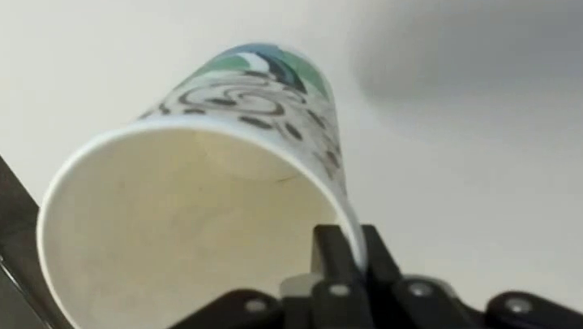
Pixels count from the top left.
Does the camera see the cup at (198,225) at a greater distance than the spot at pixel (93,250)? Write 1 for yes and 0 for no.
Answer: 1
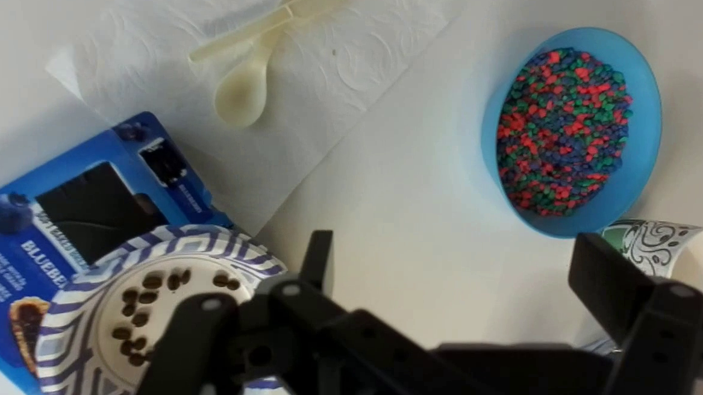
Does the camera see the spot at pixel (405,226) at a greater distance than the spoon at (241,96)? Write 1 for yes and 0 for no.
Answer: 1
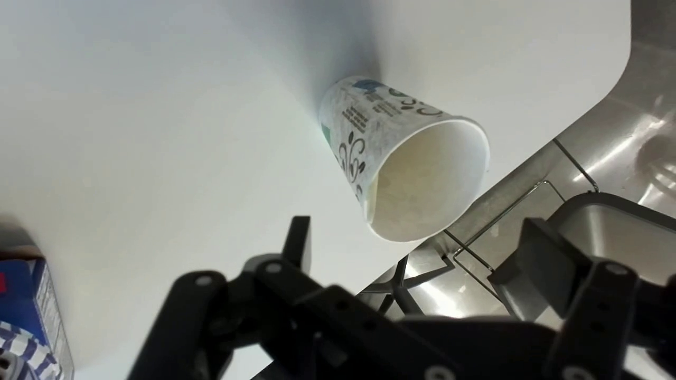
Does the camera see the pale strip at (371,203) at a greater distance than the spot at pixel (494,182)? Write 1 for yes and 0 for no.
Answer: 0
